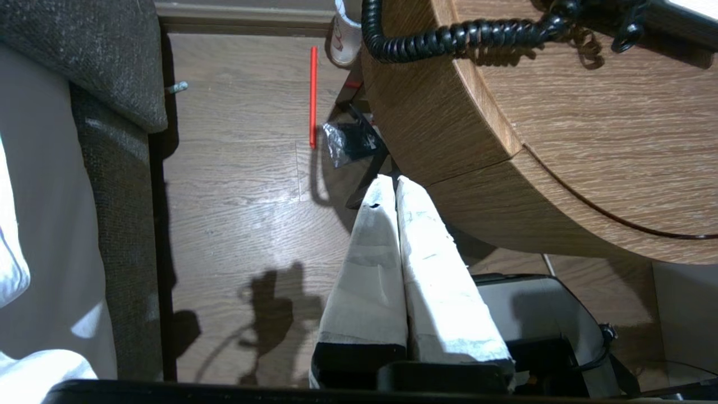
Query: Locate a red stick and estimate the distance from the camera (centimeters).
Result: [313, 95], 83.2 centimetres
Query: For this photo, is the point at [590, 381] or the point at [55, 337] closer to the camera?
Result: the point at [55, 337]
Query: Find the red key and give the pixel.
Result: I can't find the red key in this picture.
